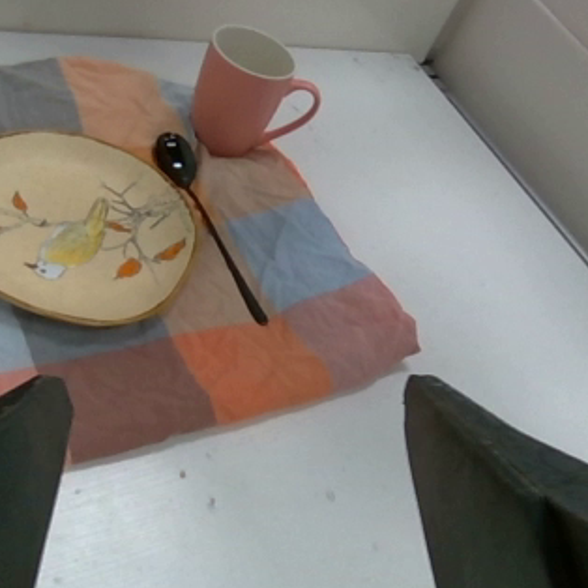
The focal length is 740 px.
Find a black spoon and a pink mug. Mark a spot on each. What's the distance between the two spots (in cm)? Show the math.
Black spoon: at (173, 154), depth ≈ 64.7 cm
Pink mug: at (236, 60), depth ≈ 68.9 cm
Difference across the image ≈ 11.2 cm
Depth difference = 68.9 - 64.7 = 4.2 cm
Total distance = sqrt(difference across the image^2 + depth difference^2) = sqrt(11.2^2 + 4.2^2) = 12.0 cm
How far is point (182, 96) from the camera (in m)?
0.725
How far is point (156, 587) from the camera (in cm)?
43.3
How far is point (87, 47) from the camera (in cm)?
74.6
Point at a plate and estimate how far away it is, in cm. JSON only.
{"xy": [60, 223], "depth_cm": 56.9}
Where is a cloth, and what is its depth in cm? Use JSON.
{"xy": [199, 366], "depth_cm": 53.3}
